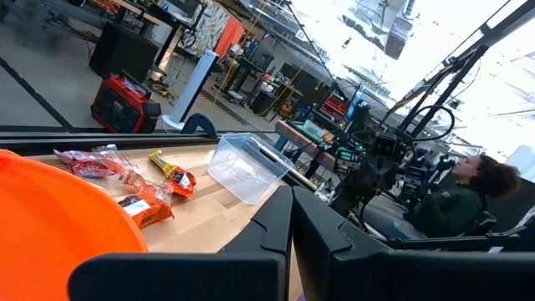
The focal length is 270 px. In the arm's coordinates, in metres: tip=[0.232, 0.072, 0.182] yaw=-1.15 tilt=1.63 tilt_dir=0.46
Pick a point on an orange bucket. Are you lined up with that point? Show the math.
Orange bucket: at (65, 225)
Going straight down, the gripper lands: below the picture
Error right in the picture ≈ -0.097 m
Error up in the picture ≈ 0.052 m
Picture right, in the arm's axes = (cos(yaw), sin(yaw)) = (cos(-1.15), sin(-1.15)) = (0.408, -0.913)
Picture up, in the arm's axes = (-sin(yaw), cos(yaw)) = (0.913, 0.408)
Move = error right × picture right + error up × picture up = -0.097 × (0.408, -0.913) + 0.052 × (0.913, 0.408) = (0.008, 0.110) m
New position = tip + move = (0.232, 0.072) + (0.008, 0.110) = (0.240, 0.182) m
Distance to move = √(0.008² + 0.110²) = 0.110 m
Lined up (within 0.02 m)? 0.110 ≥ 0.02, so no
